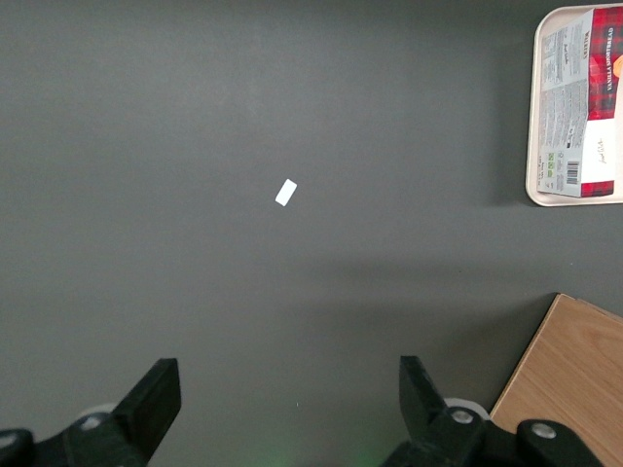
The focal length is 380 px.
What depth would a depth sensor at the camera report for the spot at pixel (509, 92) in centimeters? Format: JSON
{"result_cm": 53.0}

In the actual world, the cookie box at (588, 117) is how far from the spot at pixel (584, 350) in centimeters? Format: JSON
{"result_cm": 29.9}

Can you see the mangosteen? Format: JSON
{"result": false}

